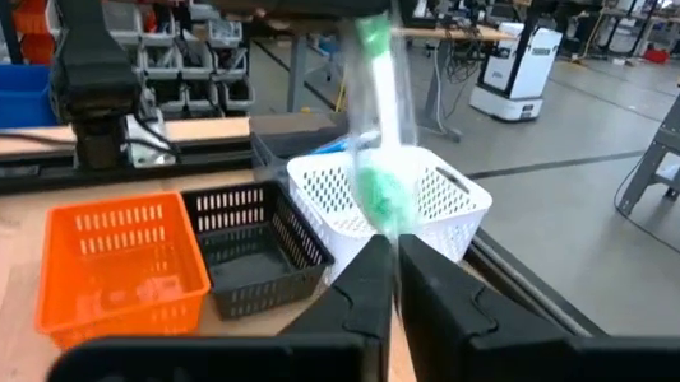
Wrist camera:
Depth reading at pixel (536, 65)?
About 3.4 m from the camera.
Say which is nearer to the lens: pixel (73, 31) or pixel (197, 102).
Pixel (73, 31) is closer to the camera.
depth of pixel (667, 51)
That's 5.1 m.
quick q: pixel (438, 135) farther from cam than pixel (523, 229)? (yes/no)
Yes
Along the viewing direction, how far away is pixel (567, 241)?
About 2.1 m.
